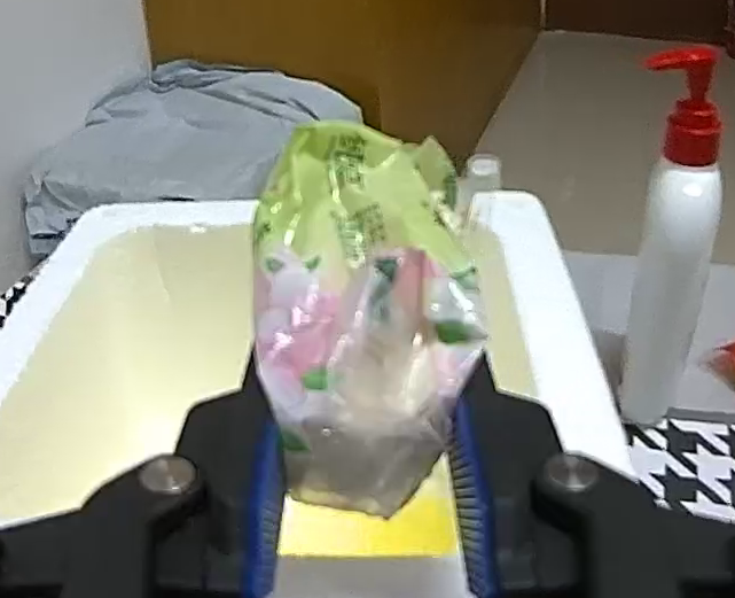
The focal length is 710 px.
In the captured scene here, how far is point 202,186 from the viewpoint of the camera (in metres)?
1.163

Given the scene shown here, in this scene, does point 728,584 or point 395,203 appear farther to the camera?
point 395,203

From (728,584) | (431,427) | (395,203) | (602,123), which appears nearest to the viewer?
(728,584)

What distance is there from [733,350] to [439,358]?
0.347 meters

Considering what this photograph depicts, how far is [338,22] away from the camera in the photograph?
4.471 feet

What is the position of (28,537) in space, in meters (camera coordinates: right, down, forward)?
(-0.041, 0.032, 0.077)

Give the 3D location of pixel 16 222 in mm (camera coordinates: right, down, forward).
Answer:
(-709, -130, 1293)

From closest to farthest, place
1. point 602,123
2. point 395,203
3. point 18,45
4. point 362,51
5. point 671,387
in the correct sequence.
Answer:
point 395,203 → point 671,387 → point 18,45 → point 362,51 → point 602,123

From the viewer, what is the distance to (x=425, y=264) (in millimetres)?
115

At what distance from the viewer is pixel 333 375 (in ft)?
0.337

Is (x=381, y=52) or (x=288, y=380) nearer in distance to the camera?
(x=288, y=380)

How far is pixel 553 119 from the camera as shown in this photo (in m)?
2.571

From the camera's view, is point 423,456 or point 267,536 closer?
point 267,536

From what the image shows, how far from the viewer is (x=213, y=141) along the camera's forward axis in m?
1.279

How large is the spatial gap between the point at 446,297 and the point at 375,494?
0.033 meters

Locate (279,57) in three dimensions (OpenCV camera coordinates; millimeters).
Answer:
(-195, -521, 1462)

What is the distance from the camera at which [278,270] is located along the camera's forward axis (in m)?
0.110

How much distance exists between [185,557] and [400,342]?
0.045 metres

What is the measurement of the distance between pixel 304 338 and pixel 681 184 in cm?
25.2

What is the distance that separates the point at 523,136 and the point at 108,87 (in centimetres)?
152.9

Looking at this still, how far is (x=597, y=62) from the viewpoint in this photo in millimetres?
3087

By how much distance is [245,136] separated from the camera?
128.8 cm
